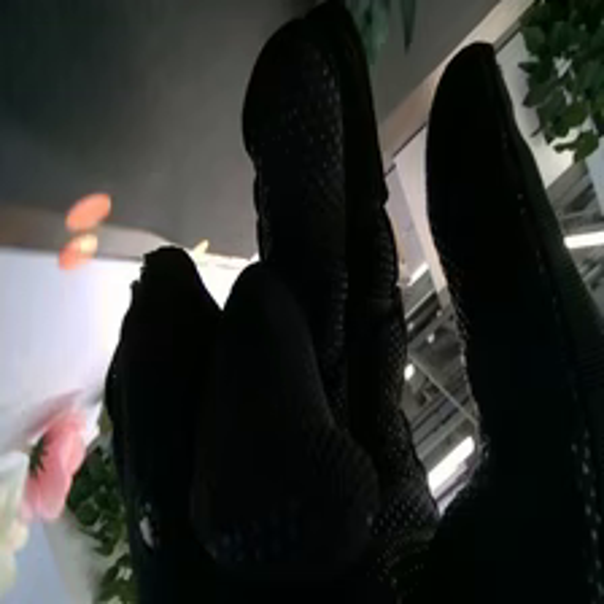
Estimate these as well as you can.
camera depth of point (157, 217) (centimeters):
14.6
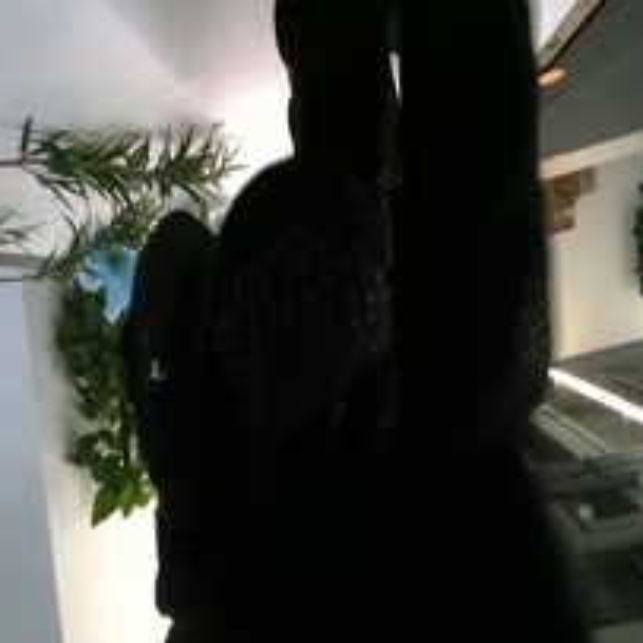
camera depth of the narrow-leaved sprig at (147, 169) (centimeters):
15.0
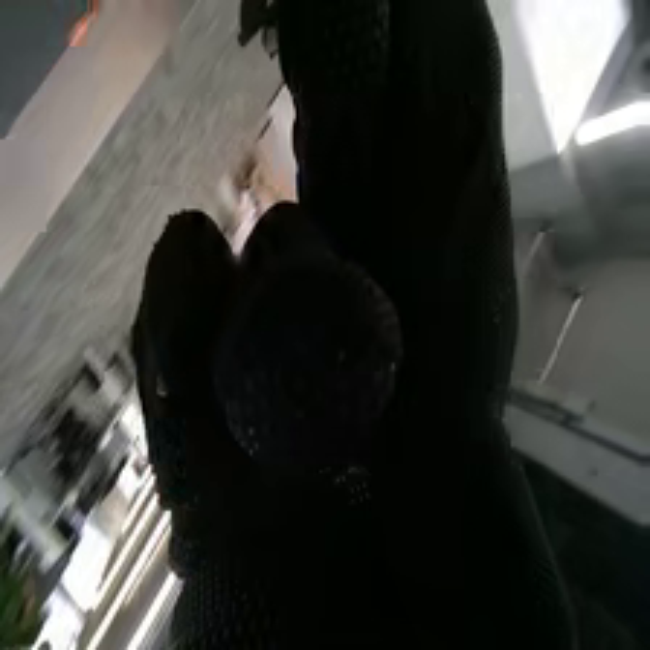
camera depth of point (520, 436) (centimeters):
215.1
